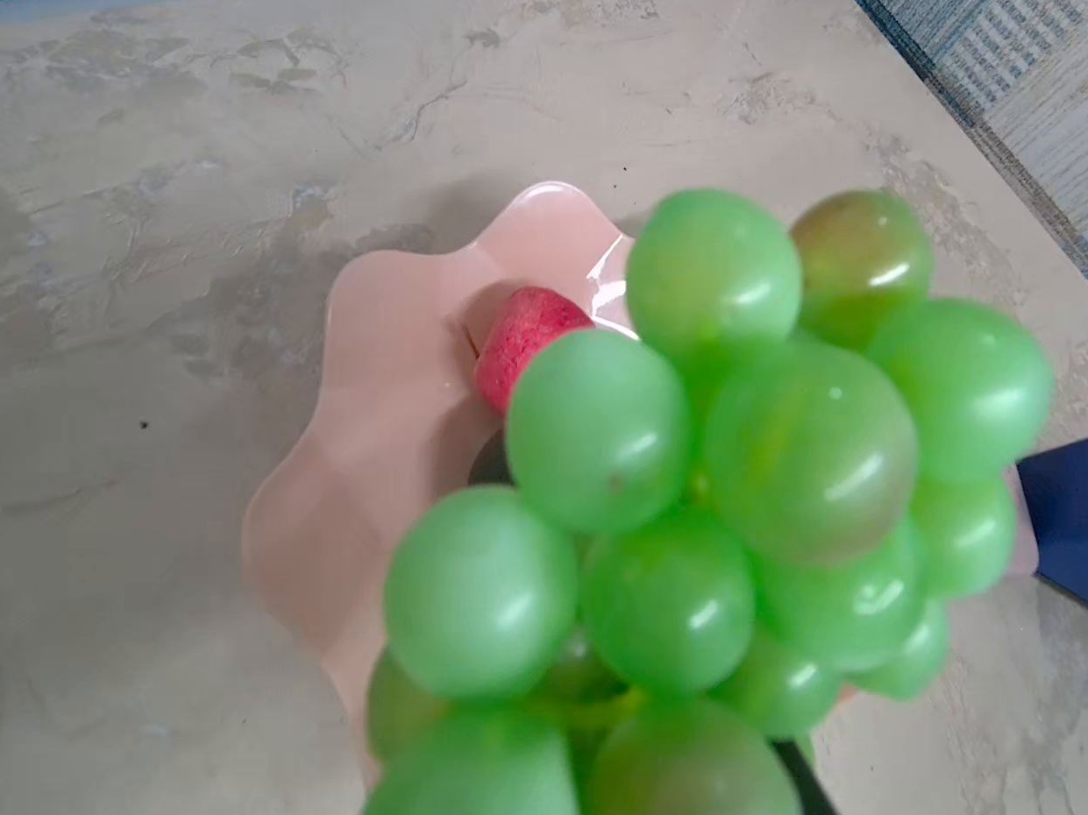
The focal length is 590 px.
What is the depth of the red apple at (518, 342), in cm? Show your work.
Physical size: about 5.0 cm
Opposite edges: (476, 385), (564, 297)
Size in the image = sqrt((564 - 476)^2 + (385 - 297)^2) = 124 px
Depth = focal length * physical size / size in the image = 590 * 5.0 / 124 = 23.8 cm
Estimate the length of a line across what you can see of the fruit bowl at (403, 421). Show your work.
Physical size: about 19.5 cm
Opposite edges: (295, 634), (556, 181)
Size in the image = sqrt((556 - 295)^2 + (634 - 181)^2) = 523 px
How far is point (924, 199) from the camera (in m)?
0.469
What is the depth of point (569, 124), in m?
0.386
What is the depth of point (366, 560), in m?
0.219
